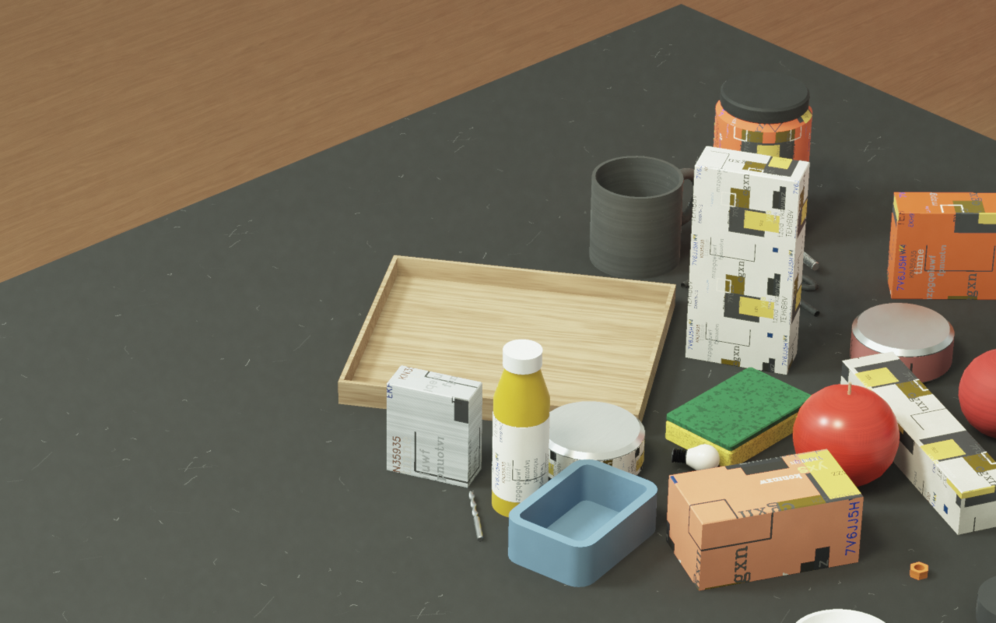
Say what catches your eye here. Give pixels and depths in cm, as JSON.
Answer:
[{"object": "box", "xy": [434, 426], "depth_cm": 263.4}, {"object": "bulb", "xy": [697, 457], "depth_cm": 266.3}]

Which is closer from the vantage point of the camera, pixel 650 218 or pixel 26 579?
pixel 26 579

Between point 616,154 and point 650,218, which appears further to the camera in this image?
point 616,154

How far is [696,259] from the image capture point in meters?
2.780

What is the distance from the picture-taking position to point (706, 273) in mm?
2783

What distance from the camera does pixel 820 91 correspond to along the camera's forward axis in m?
3.268

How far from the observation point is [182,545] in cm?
257.7

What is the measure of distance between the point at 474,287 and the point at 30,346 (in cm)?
38.5

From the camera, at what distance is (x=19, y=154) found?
4.976m

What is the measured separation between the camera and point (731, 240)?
2.761m

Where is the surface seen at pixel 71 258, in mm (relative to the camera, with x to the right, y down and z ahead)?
(-374, -47, 2962)

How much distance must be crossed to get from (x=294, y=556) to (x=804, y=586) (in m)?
0.387

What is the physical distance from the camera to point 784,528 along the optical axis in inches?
99.61

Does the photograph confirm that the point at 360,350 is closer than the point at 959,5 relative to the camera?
Yes

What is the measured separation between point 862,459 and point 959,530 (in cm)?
9.2

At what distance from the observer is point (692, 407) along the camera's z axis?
271.4cm

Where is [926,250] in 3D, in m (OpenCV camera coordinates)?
(0.367, -0.052, 2.895)

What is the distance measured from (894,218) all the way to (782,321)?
0.184 metres
